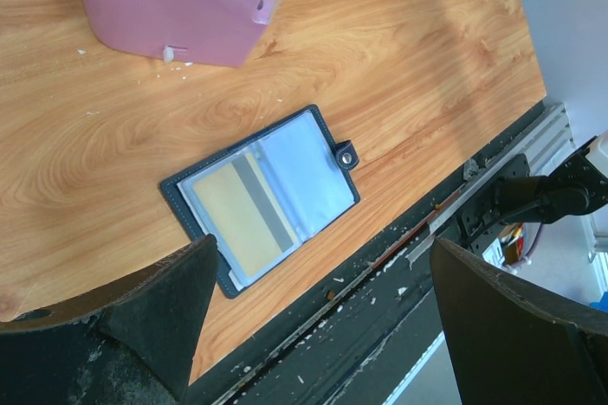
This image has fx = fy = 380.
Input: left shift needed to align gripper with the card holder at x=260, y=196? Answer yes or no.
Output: Yes.
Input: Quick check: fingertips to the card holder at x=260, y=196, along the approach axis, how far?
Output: Roughly 4.4 inches.
